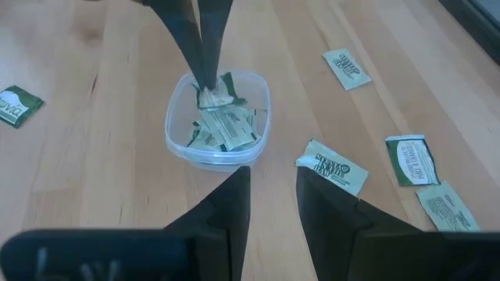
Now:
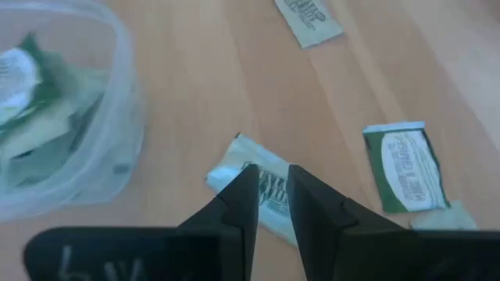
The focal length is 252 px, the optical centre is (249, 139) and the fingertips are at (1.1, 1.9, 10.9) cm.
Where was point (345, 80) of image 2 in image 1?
[373, 109]
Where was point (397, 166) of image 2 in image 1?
[406, 160]
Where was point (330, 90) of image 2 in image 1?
[364, 115]
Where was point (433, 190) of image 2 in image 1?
[429, 173]
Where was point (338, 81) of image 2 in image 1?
[369, 110]
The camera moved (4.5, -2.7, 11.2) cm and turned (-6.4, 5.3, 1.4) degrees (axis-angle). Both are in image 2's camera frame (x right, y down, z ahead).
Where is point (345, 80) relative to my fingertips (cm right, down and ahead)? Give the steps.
Same point in image 1: (373, 109)
Lens distortion: small
Corrected for the turn = (373, 109) rotated by (6.4, -5.3, -1.4) degrees = (346, 79)
Parallax in x = 346 - 345 = 1 px, too small to triangulate
Estimated depth ~ 16.6 cm
Right of the camera = (x - centre x) * depth / focal length = (345 - 249) * 16.6 / 252 = 6.3 cm
Down from the camera = (y - centre y) * depth / focal length = (80 - 139) * 16.6 / 252 = -3.9 cm
From the fingertips = (right, down, depth) - fingertips = (6.3, -3.9, 16.6) - (1.1, 1.9, 10.9) = (5.2, -5.8, 5.7) cm
Would closing now pinch that exact spot? no
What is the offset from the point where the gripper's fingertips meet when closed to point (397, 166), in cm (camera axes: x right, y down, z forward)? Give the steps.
Same point in image 1: (406, 160)
Lens distortion: small
Corrected for the turn = (406, 160) rotated by (6.4, -5.3, -1.4) degrees = (375, 128)
Parallax in y = 128 - 166 = -38 px
Pixels from centre = 128 - 139 = -11 px
Depth = (focal length * move down - pixels from centre * move ahead) / parallax = (252 * (-2.7) - (-11) * 11.2) / (-38) = (-680.4 - (-123.2)) / (-38) = -557.2 / (-38) = 14.7 cm
Right of the camera = (x - centre x) * depth / focal length = (397 - 249) * 14.7 / 252 = 8.6 cm
Down from the camera = (y - centre y) * depth / focal length = (166 - 139) * 14.7 / 252 = 1.6 cm
From the fingertips = (right, down, depth) - fingertips = (8.6, 1.6, 14.7) - (1.1, 1.9, 10.9) = (7.5, -0.3, 3.8) cm
Would closing now pinch that exact spot? no
